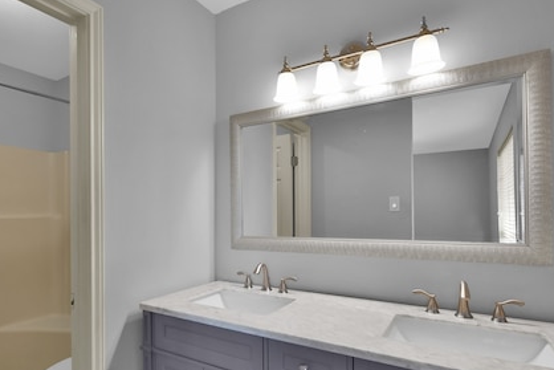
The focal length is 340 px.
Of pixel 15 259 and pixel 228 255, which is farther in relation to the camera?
pixel 15 259

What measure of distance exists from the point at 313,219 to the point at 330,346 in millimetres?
806

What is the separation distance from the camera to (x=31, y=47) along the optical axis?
2392 mm

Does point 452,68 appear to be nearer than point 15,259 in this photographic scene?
Yes

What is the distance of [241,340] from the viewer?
3.89 ft

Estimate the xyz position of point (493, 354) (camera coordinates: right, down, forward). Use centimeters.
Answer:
(73, 58, 117)

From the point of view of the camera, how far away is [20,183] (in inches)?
97.6

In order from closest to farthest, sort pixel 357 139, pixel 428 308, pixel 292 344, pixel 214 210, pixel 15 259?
pixel 292 344 → pixel 428 308 → pixel 357 139 → pixel 214 210 → pixel 15 259

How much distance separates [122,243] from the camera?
141 cm

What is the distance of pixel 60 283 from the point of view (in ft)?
8.47

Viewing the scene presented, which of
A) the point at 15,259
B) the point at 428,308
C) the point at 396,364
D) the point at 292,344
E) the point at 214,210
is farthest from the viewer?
the point at 15,259

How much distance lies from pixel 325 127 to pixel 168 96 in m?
0.80

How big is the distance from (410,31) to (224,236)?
1.35 m

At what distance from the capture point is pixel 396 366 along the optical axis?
0.94 metres

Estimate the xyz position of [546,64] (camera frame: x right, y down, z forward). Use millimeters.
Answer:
(941, -413, 1331)

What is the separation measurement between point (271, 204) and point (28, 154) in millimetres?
2079

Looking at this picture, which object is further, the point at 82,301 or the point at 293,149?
the point at 293,149

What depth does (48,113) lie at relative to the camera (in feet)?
9.15

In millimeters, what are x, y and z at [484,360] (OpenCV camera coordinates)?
(549, 471, 915)

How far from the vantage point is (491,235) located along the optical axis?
54.1 inches

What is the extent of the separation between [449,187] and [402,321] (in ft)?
1.91

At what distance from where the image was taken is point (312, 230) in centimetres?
174

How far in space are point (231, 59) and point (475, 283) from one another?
65.5 inches
